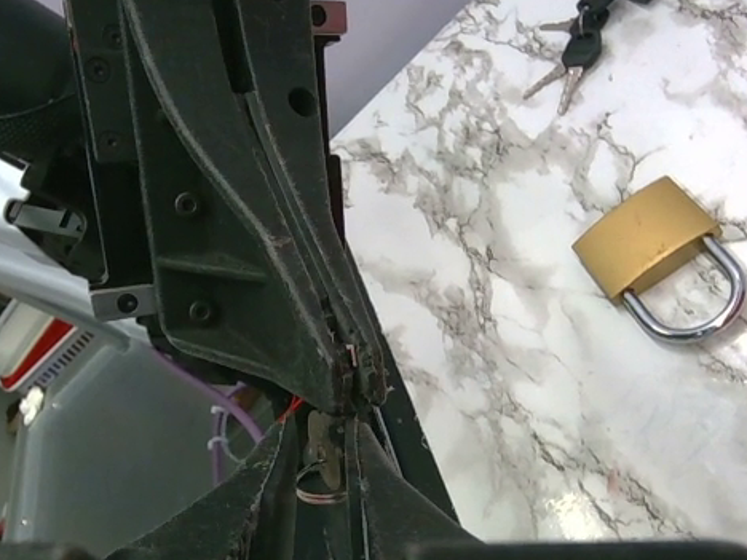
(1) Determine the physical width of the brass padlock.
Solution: Roughly 63 millimeters.
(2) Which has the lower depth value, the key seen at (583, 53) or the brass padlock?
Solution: The brass padlock is the nearer one.
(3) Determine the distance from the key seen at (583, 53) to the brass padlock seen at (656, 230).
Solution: Close to 183 millimeters.
